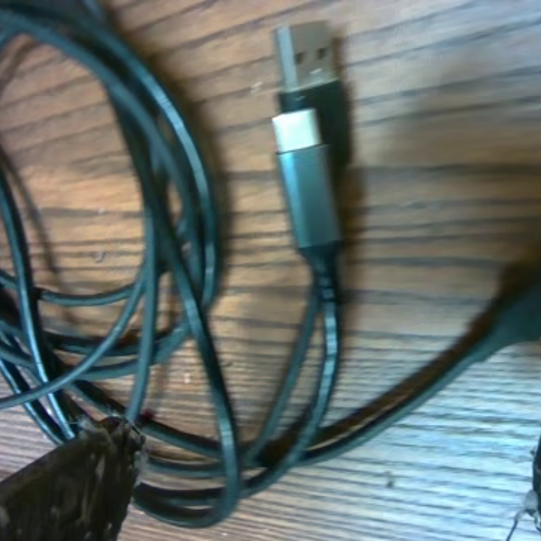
Along the gripper's pointing direction, the black USB plug at (311, 87) lies ahead of the fingertips by 1.6 inches.
The lateral shift required before the jaws line up with the black USB plug at (311, 87) is 0.3 inches to the left.
